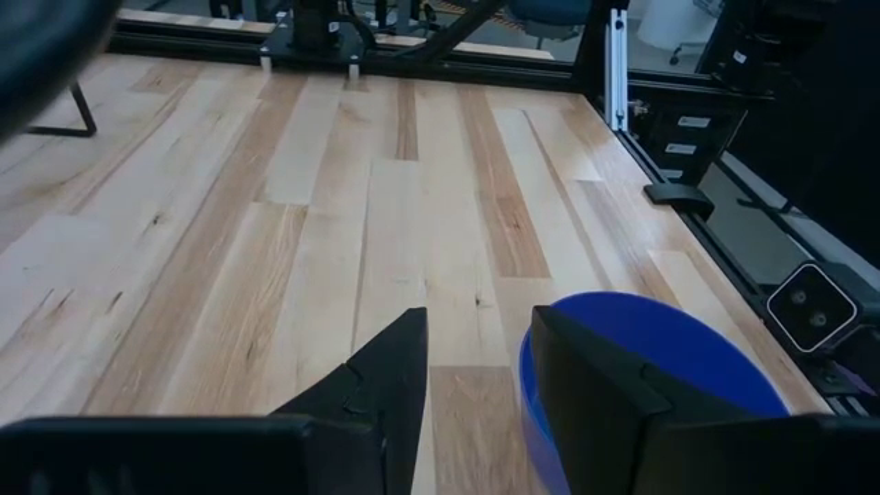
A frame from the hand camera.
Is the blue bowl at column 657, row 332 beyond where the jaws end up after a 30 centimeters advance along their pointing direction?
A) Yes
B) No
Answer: B
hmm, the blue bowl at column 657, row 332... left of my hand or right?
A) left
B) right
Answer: B
